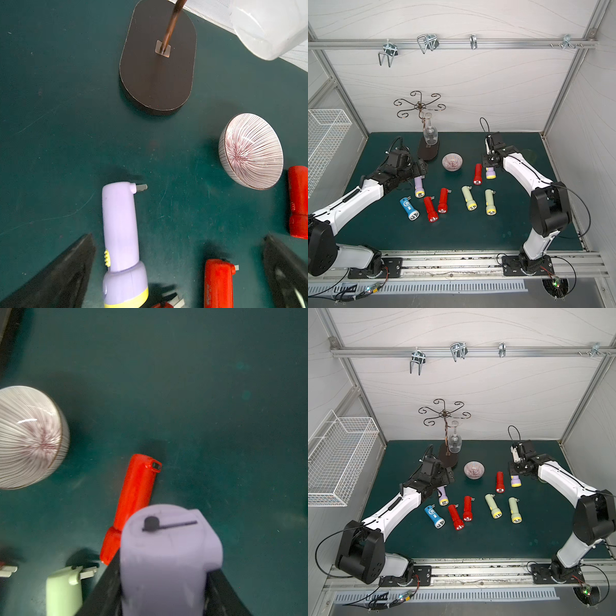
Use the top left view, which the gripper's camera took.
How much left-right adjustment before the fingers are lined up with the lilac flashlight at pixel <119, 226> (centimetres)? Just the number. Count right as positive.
-6.6
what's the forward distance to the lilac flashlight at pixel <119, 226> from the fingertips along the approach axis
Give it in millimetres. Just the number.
71
